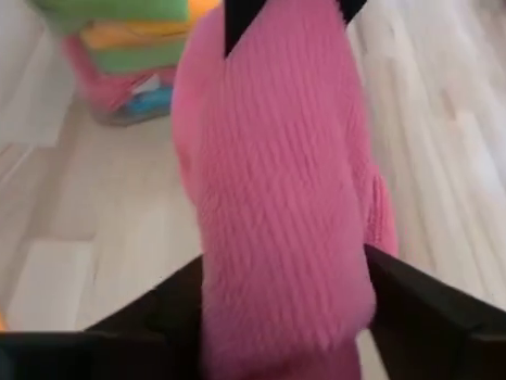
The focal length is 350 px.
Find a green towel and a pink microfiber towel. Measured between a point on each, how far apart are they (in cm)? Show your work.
Green towel: at (60, 17), depth ~ 20.2 cm
Pink microfiber towel: at (283, 184), depth ~ 7.0 cm
Gap across the image ~ 15.8 cm
Depth gap = 20.2 - 7.0 = 13.2 cm
Distance = sqrt(gap across the image**2 + depth gap**2) = sqrt(15.8**2 + 13.2**2) = 20.6 cm
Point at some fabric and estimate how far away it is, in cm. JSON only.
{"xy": [108, 34], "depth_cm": 21.9}
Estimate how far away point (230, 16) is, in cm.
7.5
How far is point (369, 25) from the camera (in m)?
0.419
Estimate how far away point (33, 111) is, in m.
0.288
